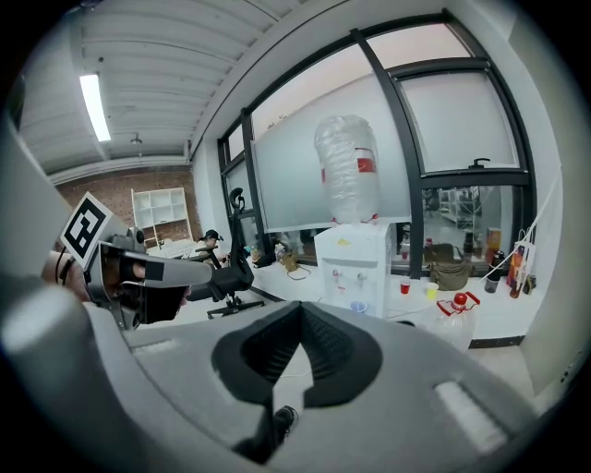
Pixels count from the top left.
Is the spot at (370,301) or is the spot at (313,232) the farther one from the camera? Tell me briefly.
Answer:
the spot at (313,232)
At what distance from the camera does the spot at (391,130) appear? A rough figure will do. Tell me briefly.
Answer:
I'd say 75 centimetres.
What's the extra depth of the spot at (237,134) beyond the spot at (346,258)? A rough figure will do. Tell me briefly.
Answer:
by 138 centimetres
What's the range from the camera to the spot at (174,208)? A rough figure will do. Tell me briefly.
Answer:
The camera is 236 centimetres from the spot at (174,208).
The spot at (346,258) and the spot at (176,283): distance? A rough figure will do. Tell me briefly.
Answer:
That's roughly 54 centimetres.
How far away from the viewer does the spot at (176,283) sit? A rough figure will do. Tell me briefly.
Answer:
Approximately 12 centimetres.
